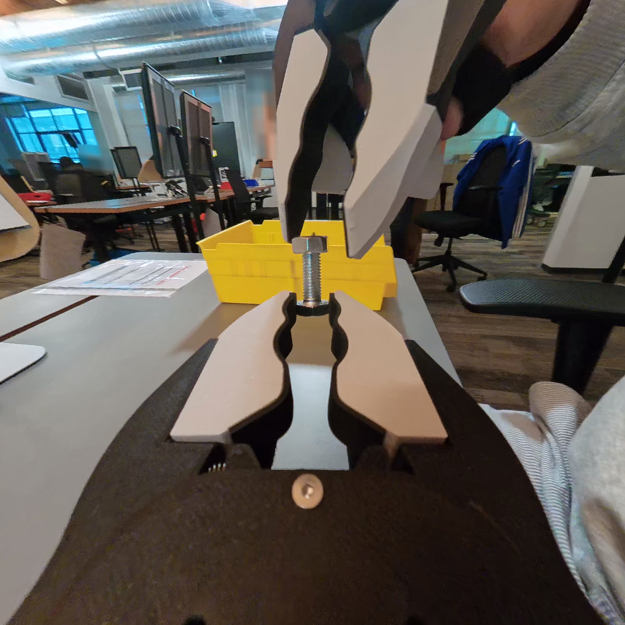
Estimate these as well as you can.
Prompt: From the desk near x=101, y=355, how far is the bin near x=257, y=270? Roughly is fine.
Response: It comes to 22 cm.

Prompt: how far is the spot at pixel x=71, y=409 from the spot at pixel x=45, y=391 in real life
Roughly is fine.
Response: 5 cm or so.

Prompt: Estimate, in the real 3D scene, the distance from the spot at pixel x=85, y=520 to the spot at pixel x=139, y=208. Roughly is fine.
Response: Somewhere around 248 cm.

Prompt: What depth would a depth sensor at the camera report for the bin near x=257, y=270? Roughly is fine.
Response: It's roughly 39 cm from the lens.

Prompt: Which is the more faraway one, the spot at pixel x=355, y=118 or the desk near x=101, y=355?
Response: The desk near x=101, y=355, by depth.

